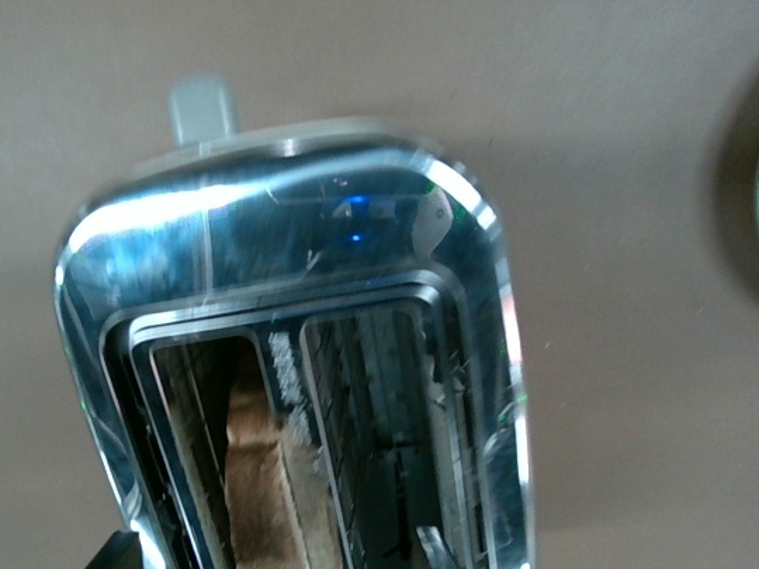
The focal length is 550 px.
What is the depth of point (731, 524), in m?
0.388
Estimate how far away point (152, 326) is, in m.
0.178
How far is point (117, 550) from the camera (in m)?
0.139
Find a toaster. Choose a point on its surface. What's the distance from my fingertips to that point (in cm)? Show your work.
Where the fingertips would meet: pixel (279, 547), depth ≈ 16.4 cm
Toaster: pixel (329, 250), depth ≈ 16.3 cm
Forward = object depth - fingertip depth = 16.3 - 16.4 = -0.1 cm
Right of the fingertips ≈ 1.5 cm
Down from the fingertips ≈ -8.9 cm
Straight-line distance = √(forward² + right² + down²) = √((-0.1)² + 1.5² + (-8.9)²) = 9.0 cm
